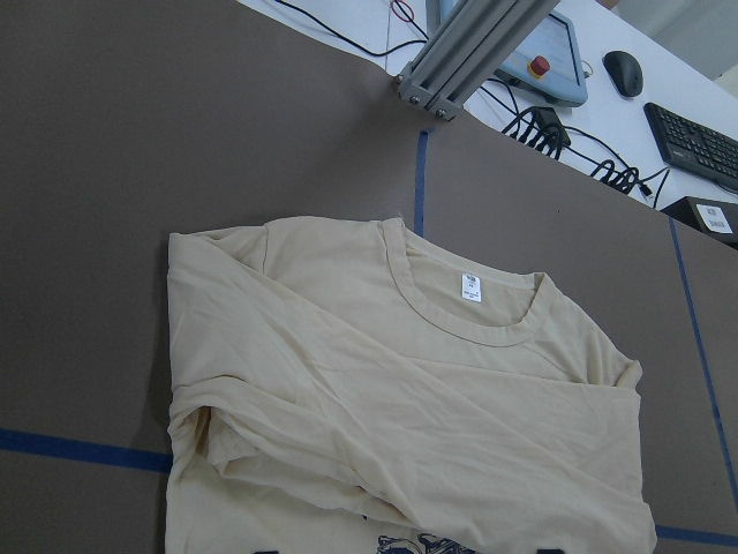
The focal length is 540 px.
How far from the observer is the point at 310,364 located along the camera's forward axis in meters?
0.374

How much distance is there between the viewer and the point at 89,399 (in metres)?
0.302

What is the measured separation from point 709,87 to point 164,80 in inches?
54.97

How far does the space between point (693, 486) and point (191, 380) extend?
49.7 cm

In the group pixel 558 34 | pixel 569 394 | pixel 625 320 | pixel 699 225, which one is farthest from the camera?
pixel 558 34

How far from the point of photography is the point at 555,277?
0.552 metres

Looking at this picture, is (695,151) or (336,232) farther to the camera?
(695,151)

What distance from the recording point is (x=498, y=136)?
604 mm

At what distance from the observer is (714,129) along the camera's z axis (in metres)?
1.220

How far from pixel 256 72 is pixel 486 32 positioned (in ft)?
0.665

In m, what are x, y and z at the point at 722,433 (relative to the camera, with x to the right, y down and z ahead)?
(0.387, 0.168, 0.586)

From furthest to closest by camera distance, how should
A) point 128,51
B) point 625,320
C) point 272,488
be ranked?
1. point 625,320
2. point 128,51
3. point 272,488

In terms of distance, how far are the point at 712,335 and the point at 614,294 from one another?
0.174 m

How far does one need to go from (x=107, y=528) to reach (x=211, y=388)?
88 millimetres

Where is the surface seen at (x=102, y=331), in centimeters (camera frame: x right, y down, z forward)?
(-16.0, 3.1, 32.0)

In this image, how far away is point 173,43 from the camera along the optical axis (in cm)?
43.4

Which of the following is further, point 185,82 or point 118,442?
point 185,82

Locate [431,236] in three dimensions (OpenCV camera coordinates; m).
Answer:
(0.057, -0.040, 0.490)

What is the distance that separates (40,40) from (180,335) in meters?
0.239

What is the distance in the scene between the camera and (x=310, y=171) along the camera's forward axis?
0.450 meters

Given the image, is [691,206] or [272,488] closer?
[272,488]

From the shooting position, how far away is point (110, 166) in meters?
0.365

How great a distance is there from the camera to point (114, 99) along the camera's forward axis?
38.8 centimetres
